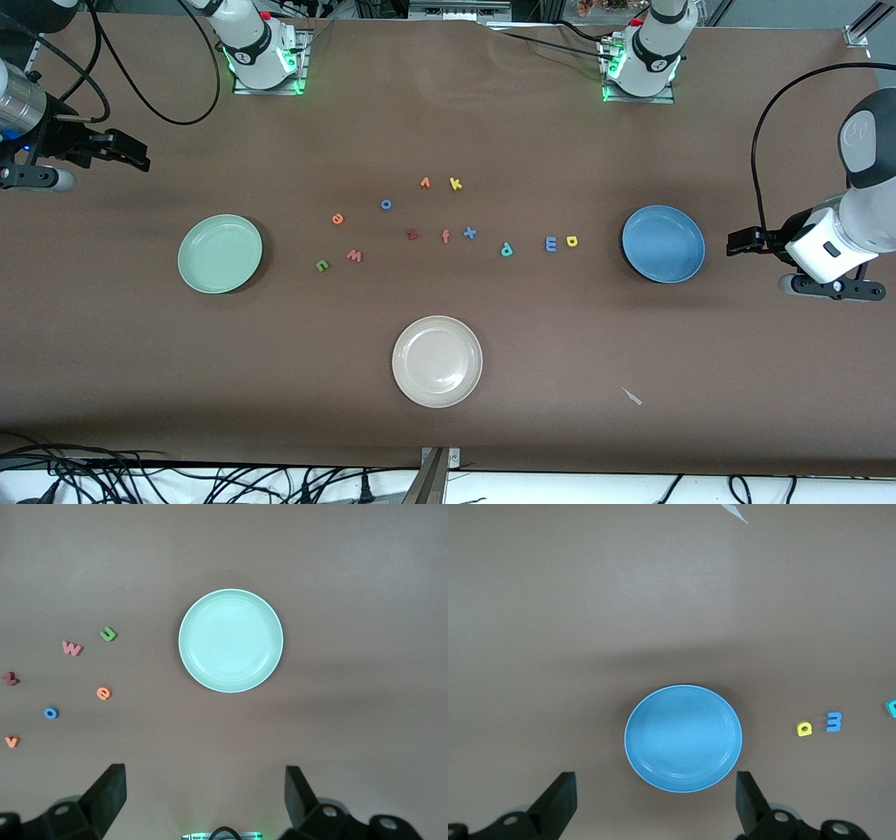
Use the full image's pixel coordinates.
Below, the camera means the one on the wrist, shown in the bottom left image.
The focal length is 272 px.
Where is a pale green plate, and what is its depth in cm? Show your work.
Position in the image: (231, 640)
Edge pixels: (178, 640), (283, 640)
Size in pixels = 283 - 178 = 105 px
Actual size ~ 19.8 cm
Depth = focal length * actual size / size in pixels = 272 * 19.8 / 105 = 51.3 cm
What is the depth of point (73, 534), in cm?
48.8
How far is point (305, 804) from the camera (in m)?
0.113
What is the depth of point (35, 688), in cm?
55.7
